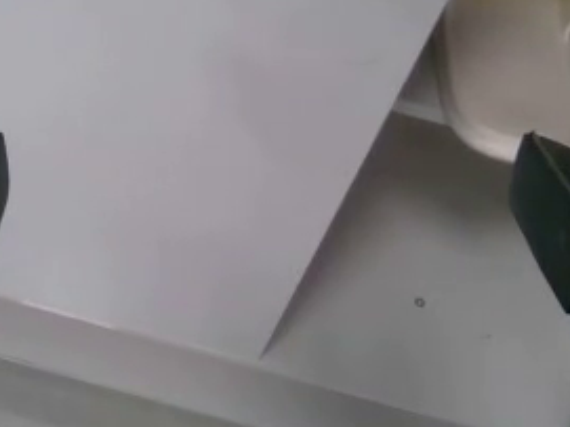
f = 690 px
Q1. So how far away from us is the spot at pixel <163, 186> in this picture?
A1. 0.331 m

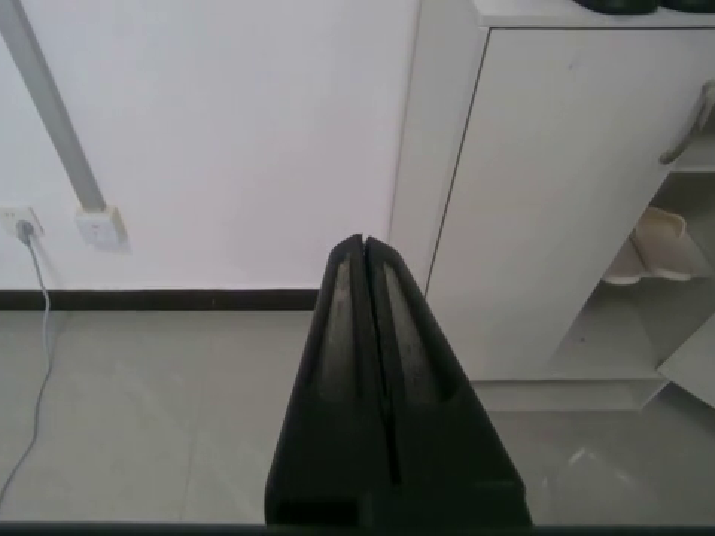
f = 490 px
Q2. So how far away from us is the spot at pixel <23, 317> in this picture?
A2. 1.080 m

